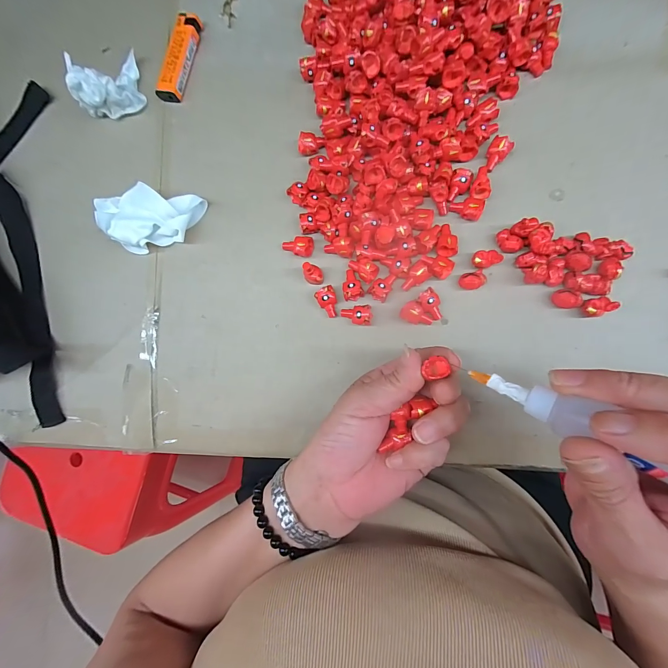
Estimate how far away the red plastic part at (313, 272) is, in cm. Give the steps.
Edge pixels: (312, 263), (312, 284)
True size ≈ 1.7 cm
Size in pixels = 284 - 263 = 21 px
Focal length ≈ 320 px
Depth = focal length · true size / size in pixels = 320 · 1.7 / 21 = 25.9 cm
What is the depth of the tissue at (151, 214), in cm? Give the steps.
Edge pixels: (104, 233), (205, 199)
True size ≈ 9.5 cm
Size in pixels = √((205 - 104)² + (233 - 199)²) = 107 px
Depth = focal length · true size / size in pixels = 320 · 9.5 / 107 = 28.4 cm
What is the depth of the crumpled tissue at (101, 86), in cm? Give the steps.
Edge pixels: (64, 78), (139, 78)
True size ≈ 7.0 cm
Size in pixels = 139 - 64 = 75 px
Depth = focal length · true size / size in pixels = 320 · 7.0 / 75 = 29.9 cm
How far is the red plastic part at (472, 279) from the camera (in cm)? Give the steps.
Edge pixels: (458, 285), (486, 277)
True size ≈ 2.3 cm
Size in pixels = √((486 - 458)² + (285 - 277)²) = 29 px
Depth = focal length · true size / size in pixels = 320 · 2.3 / 29 = 25.4 cm
